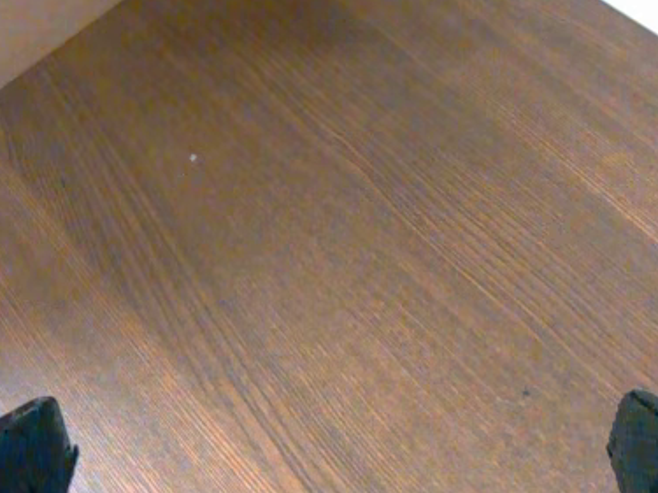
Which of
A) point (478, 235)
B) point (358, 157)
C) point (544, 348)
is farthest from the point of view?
point (358, 157)

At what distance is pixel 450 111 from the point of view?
0.420 metres

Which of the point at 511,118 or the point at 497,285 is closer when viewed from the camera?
the point at 497,285

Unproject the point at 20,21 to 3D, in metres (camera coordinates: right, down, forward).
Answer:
(-0.236, -0.172, 0.434)

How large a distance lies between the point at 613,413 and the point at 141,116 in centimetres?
38.6

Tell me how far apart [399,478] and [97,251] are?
0.249 m

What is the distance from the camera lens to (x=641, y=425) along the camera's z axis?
0.284ft

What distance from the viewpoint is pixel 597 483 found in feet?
1.060

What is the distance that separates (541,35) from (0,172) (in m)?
0.428

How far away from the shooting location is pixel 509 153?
0.403 meters

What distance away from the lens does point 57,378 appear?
0.370 metres

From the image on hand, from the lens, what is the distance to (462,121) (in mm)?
416

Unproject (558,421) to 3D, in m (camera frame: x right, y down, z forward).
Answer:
(0.137, 0.104, 0.337)

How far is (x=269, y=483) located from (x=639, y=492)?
0.925 ft

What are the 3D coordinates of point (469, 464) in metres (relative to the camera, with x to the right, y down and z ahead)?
(0.082, 0.126, 0.332)

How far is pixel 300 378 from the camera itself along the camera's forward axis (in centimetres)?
35.8

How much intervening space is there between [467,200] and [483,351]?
104 millimetres

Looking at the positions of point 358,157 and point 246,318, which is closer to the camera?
point 246,318

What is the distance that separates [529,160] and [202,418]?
279 millimetres

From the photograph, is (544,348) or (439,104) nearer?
(544,348)

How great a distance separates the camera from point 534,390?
34.4 cm

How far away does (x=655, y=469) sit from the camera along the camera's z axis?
0.272 ft

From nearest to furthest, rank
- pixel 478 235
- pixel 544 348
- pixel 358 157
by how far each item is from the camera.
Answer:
pixel 544 348 → pixel 478 235 → pixel 358 157
